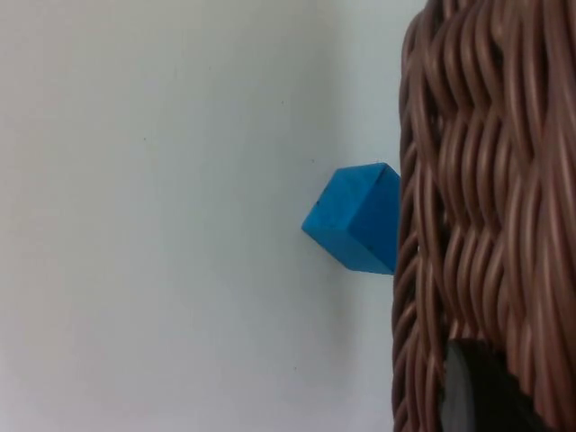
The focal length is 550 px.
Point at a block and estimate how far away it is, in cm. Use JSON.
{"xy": [355, 219], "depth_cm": 32.2}
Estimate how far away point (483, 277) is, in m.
0.117
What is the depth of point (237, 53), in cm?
33.4
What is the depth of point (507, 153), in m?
0.109
